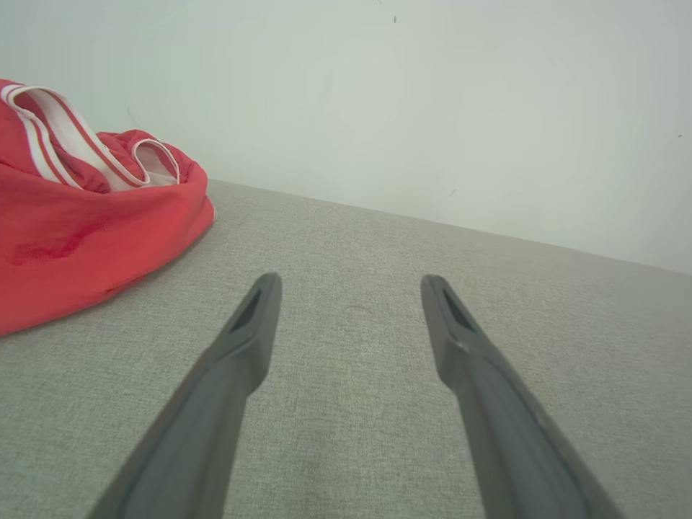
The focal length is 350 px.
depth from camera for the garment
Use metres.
0.223 metres
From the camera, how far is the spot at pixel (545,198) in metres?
0.690 metres
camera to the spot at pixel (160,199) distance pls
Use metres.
0.278 metres
